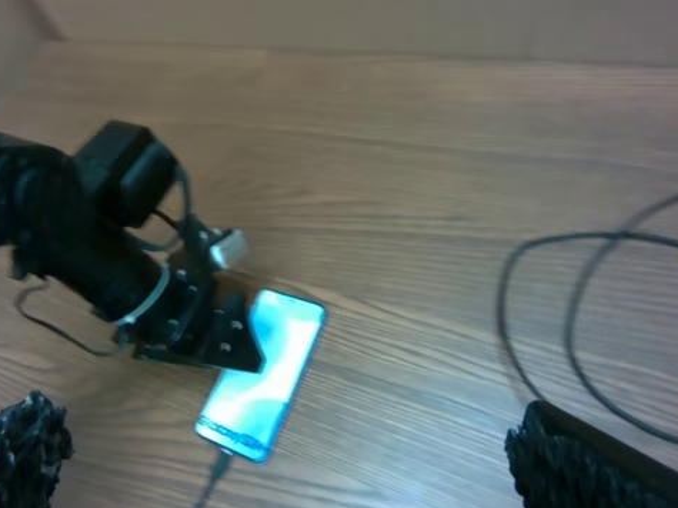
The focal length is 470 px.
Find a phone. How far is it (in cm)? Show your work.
Pixel: (249, 403)
Edge pixels: (227, 450), (294, 297)
Span in pixels = sqrt((294 - 227)^2 + (450 - 297)^2) = 167 px
Physical span ≈ 15.7 cm
Depth = focal length * physical span / span in pixels = 470 * 15.7 / 167 = 44.2 cm
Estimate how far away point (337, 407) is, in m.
0.420
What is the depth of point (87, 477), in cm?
43.8
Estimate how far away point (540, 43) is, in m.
0.567
